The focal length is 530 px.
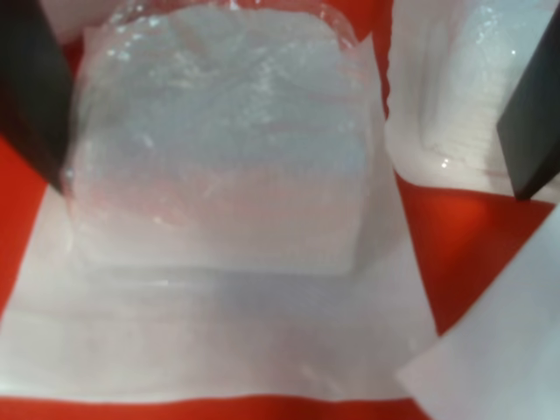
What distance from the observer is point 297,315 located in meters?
0.099

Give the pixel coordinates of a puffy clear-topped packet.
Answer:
[220,149]

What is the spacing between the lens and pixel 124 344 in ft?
0.308

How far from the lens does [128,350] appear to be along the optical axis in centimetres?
9.3

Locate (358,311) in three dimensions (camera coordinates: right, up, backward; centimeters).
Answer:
(1.5, -2.0, -10.0)

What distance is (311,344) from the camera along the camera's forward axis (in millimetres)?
96

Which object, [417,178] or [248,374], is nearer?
[248,374]

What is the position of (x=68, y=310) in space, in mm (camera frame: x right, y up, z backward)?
(-38, -19, -97)

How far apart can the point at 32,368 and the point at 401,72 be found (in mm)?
102

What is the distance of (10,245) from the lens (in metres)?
0.103

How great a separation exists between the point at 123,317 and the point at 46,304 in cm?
1.4

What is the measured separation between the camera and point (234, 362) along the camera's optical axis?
9.3 centimetres

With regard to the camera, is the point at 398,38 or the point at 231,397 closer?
the point at 231,397

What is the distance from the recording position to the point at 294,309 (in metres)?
0.099

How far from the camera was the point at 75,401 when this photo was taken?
0.088 metres
